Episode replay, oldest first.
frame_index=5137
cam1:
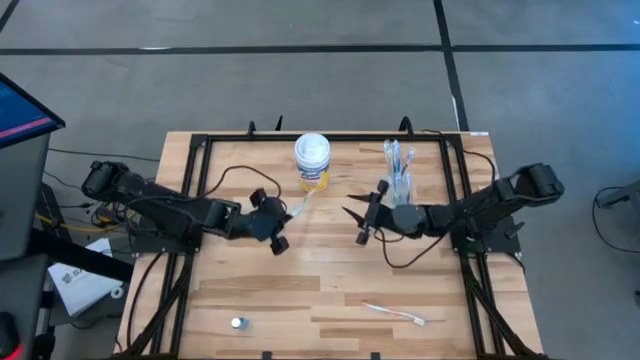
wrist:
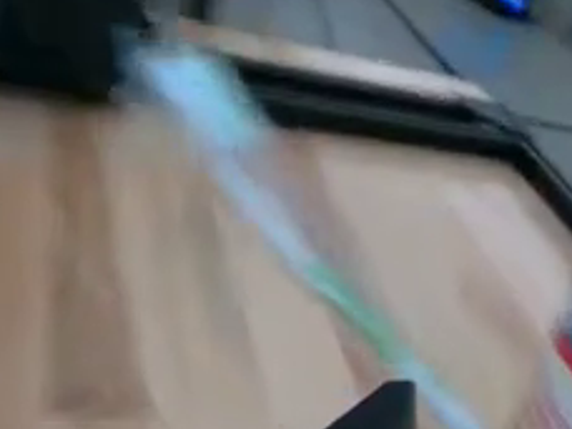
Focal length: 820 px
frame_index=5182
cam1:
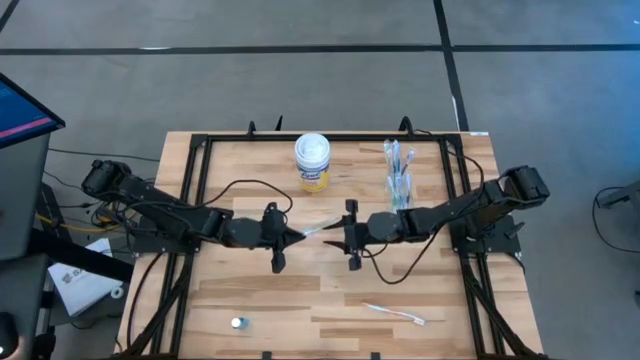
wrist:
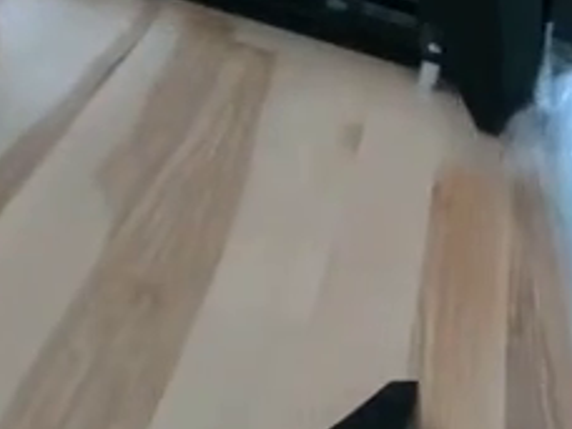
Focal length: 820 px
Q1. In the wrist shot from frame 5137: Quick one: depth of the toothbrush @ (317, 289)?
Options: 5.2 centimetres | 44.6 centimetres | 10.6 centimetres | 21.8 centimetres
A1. 44.6 centimetres

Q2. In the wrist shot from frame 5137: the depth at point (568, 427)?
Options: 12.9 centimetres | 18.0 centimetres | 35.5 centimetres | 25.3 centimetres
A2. 25.3 centimetres

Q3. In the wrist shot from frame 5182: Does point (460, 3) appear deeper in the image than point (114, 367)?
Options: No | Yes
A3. No

